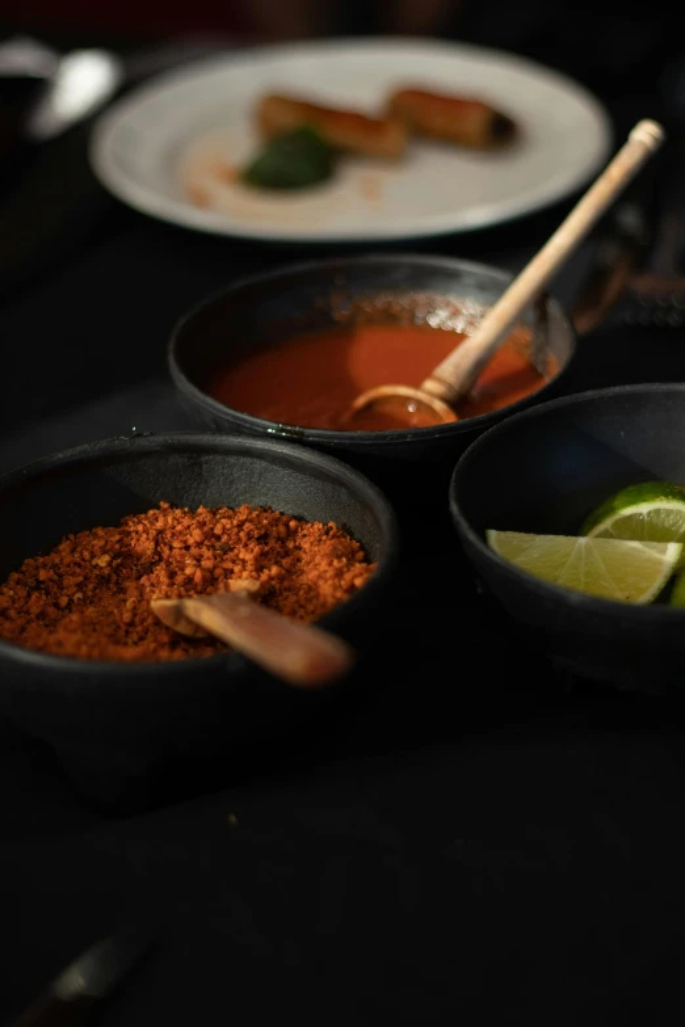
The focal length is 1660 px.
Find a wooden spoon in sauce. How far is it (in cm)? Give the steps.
Position in the image: (513, 298)
Edge pixels: (361, 426), (663, 130)
Apparent size = √((663 - 361)² + (426 - 130)²) = 423 px
Physical size ≈ 14.0 cm
Depth = focal length × physical size / apparent size = 1660 × 14.0 / 423 = 54.9 cm
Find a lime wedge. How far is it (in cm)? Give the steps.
Position in the image: (591, 564)
Edge pixels: (488, 543), (669, 575)
Apparent size = √((669 - 488)² + (575 - 543)²) = 184 px
Physical size ≈ 5.1 cm
Depth = focal length × physical size / apparent size = 1660 × 5.1 / 184 = 46.0 cm
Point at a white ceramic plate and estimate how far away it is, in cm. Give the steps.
Position in the image: (362, 192)
Edge pixels: (91, 148), (610, 137)
Apparent size = √((610 - 91)² + (148 - 137)²) = 519 px
Physical size ≈ 24.5 cm
Depth = focal length × physical size / apparent size = 1660 × 24.5 / 519 = 78.4 cm
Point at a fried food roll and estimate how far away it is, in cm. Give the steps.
Position in the image: (333, 126)
Edge pixels: (257, 108), (406, 143)
Apparent size = √((406 - 257)² + (143 - 108)²) = 153 px
Physical size ≈ 7.0 cm
Depth = focal length × physical size / apparent size = 1660 × 7.0 / 153 = 75.9 cm
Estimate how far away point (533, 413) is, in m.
0.49
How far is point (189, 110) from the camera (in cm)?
83.4
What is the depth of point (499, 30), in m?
1.06
